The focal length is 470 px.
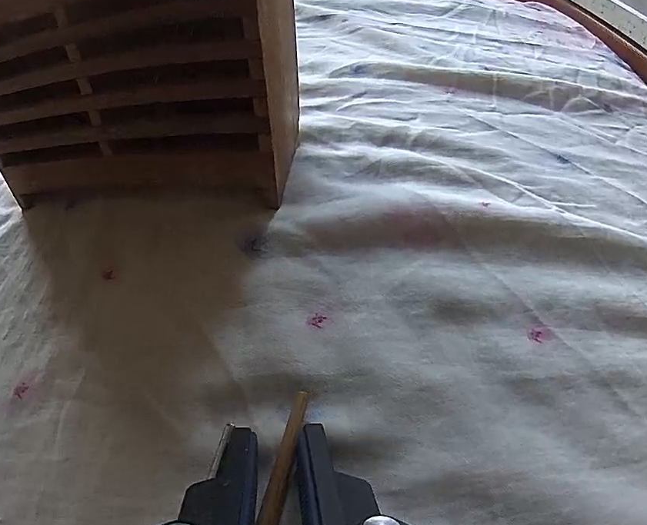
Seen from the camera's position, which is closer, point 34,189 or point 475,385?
point 475,385

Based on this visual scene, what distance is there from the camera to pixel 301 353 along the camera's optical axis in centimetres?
13.2

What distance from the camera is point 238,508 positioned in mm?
74

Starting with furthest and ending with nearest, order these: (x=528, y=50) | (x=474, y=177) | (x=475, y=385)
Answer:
(x=528, y=50), (x=474, y=177), (x=475, y=385)

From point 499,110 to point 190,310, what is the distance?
0.194 m

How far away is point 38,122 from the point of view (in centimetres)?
15.9

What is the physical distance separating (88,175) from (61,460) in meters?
0.117

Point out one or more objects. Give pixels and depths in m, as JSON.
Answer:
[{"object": "yellowish chopstick", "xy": [289, 446], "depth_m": 0.112}, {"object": "slatted wooden utensil holder", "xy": [124, 85], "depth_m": 0.147}]

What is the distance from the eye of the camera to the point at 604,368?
0.411ft

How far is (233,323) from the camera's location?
140 mm

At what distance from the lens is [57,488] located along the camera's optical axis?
101mm

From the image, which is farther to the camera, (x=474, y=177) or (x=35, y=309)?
(x=474, y=177)

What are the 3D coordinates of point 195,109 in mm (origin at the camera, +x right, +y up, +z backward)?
(-43, 54, -154)

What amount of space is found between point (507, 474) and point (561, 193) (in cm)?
12.8

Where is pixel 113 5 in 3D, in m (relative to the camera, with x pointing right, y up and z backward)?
(-0.063, 0.085, -0.125)

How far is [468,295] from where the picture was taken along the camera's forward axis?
14.6cm

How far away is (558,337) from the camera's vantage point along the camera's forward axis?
13.4 cm

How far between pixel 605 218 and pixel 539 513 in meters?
0.128
